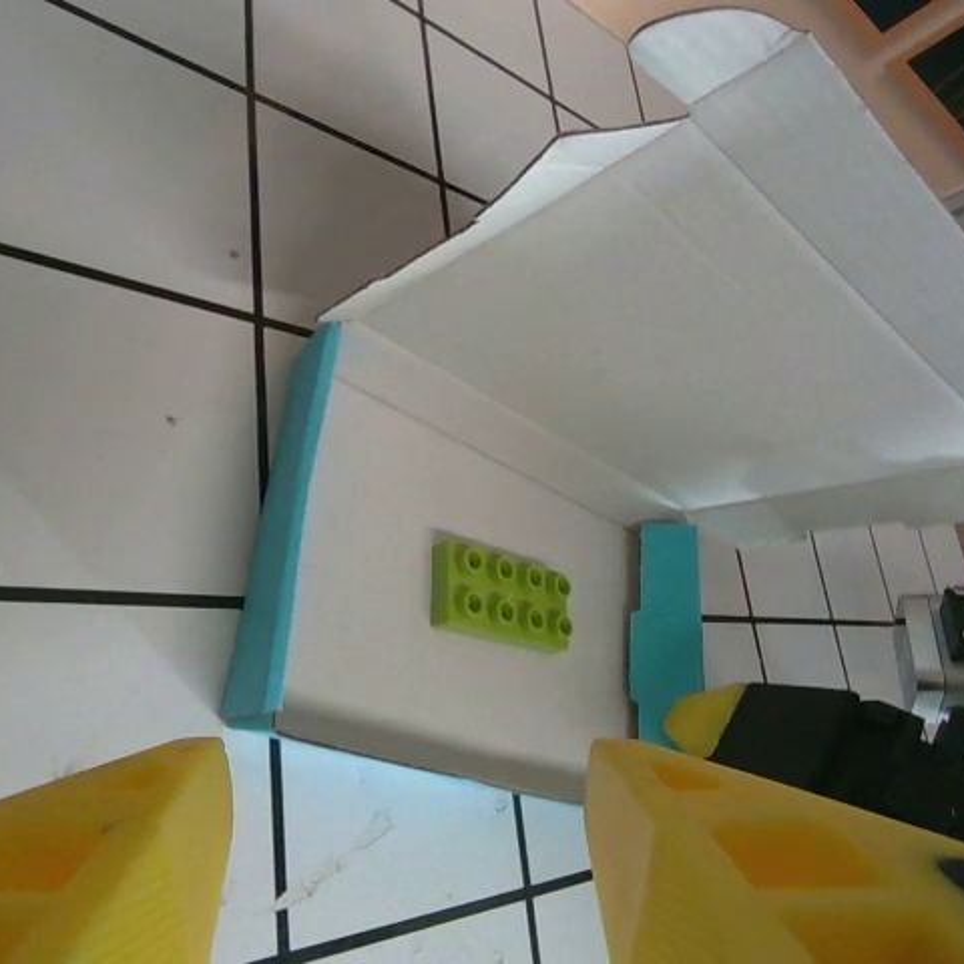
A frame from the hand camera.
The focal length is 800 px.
Which way across the photo must the small green brick at (x=503, y=597) be dragged so that it reaches the paper box at (x=721, y=320)? Choose right or left.
A) right
B) left
A
From the small green brick at (x=503, y=597), which vertical direction in the image leads to the paper box at (x=721, y=320)? Choose up or down.
A) up
B) down
A
Say the robot moves its gripper 380 millimetres forward in the direction it's pointing. Would the fingertips end up short of where they'd be level with the paper box at (x=721, y=320)?
A) No
B) Yes
A
